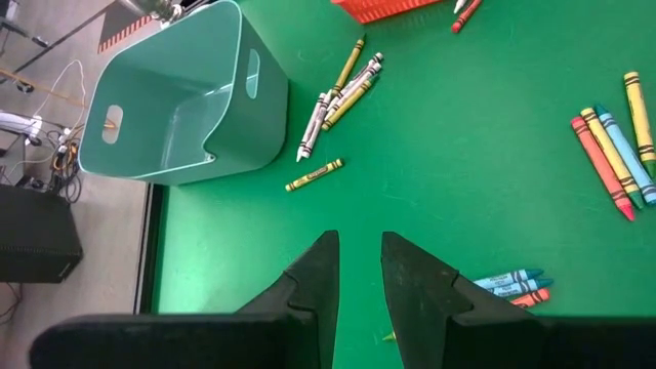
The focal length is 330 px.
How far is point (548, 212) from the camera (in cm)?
27.5
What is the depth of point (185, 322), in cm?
3.5
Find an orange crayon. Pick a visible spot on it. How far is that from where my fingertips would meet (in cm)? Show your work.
Where the fingertips would meet: pixel (361, 245), depth ≈ 11.0 cm
Orange crayon: pixel (600, 162), depth ≈ 26.3 cm
Forward = object depth − fingertip depth = 26.3 − 11.0 = 15.3 cm
Right of the fingertips ≈ 20.6 cm
Down from the fingertips ≈ -3.9 cm
Distance = √(forward² + right² + down²) = √(15.3² + 20.6² + (-3.9)²) = 26.0 cm
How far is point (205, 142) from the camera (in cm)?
33.3
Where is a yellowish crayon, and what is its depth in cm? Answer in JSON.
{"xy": [335, 164], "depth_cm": 38.1}
